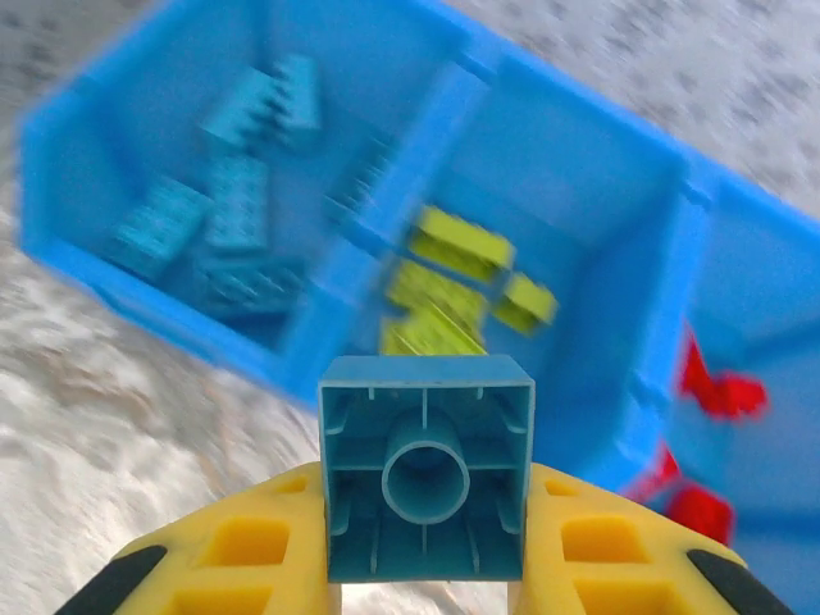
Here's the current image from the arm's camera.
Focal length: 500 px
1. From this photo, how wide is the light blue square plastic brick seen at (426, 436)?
0.030 m.
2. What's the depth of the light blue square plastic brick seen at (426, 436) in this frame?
0.072 m.
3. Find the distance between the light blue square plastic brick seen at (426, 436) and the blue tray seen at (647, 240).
0.278 m.
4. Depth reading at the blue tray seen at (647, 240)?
0.304 m.
